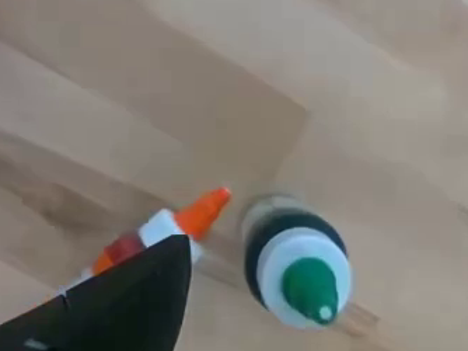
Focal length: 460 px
Operator: At what distance from the camera does the green cap appear? I need it in millimetres.
Robot: 124 millimeters
Operator: narrower than 40 millimeters, the green cap?
Robot: Yep
